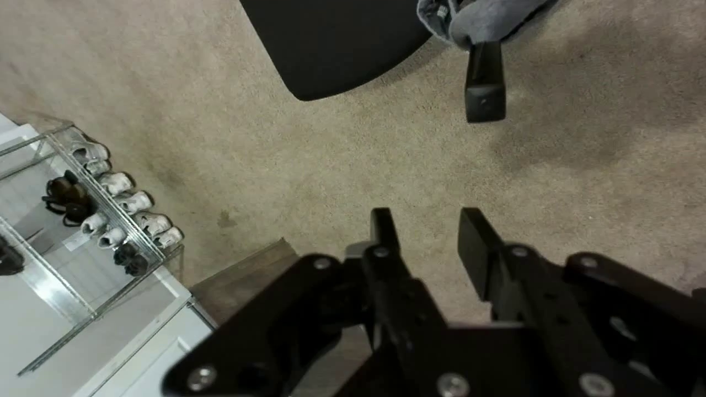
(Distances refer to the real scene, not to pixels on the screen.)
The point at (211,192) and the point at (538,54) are 157.0 cm apart.
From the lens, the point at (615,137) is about 108.5 cm away.
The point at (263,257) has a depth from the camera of 213.9 cm.
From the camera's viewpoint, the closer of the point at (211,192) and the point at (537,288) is the point at (537,288).
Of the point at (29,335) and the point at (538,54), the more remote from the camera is the point at (29,335).
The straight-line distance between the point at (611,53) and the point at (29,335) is 267.8 cm.
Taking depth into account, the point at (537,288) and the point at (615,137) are 119.5 cm apart.
